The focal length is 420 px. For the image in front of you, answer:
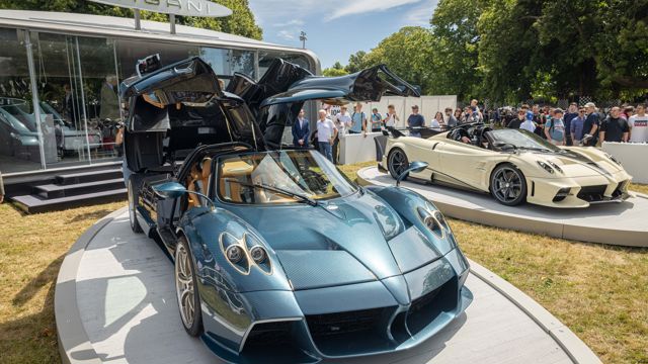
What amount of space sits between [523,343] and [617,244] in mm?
3136

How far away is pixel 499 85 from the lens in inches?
996

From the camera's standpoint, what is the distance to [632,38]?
706 inches

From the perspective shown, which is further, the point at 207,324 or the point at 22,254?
the point at 22,254

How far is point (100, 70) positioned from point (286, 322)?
9700 millimetres

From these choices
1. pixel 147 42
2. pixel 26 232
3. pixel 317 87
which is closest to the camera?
pixel 317 87

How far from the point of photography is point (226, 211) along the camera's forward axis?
125 inches

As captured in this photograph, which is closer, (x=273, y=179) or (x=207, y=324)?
(x=207, y=324)

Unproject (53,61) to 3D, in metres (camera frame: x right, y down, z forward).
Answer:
(-5.74, -2.56, 8.98)

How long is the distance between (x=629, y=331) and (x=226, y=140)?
4945mm

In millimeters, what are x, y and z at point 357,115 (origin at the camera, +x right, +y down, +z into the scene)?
(1122, -2194, 14016)

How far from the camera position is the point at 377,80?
14.1 ft

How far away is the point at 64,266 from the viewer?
427 cm

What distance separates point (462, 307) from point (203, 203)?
2143mm

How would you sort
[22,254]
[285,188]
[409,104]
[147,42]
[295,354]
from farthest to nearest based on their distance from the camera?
1. [409,104]
2. [147,42]
3. [22,254]
4. [285,188]
5. [295,354]

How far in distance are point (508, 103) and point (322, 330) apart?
95.8 feet

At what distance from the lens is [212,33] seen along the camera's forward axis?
46.2ft

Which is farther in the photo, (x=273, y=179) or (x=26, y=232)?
(x=26, y=232)

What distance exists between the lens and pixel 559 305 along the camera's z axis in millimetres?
3621

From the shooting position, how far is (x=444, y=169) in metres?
7.76

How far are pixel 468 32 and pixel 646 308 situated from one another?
38485 millimetres

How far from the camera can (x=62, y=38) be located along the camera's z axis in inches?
354

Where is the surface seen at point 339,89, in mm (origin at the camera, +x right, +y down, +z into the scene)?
(154, -909, 4156)
